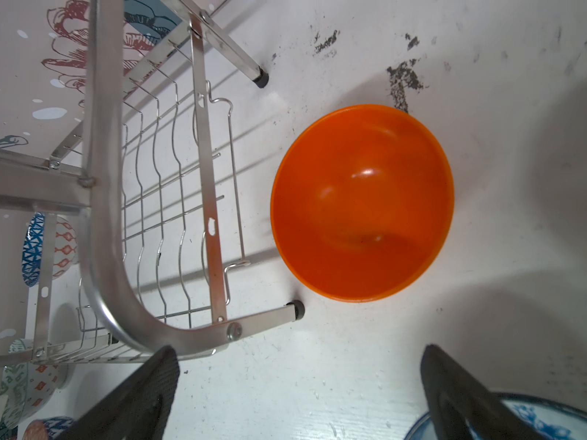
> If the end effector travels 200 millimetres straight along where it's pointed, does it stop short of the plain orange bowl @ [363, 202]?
no
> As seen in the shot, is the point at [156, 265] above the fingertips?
Yes.
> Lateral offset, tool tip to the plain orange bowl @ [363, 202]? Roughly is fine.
I'd say 49 millimetres right.
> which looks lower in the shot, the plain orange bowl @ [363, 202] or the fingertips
The fingertips are lower in the shot.
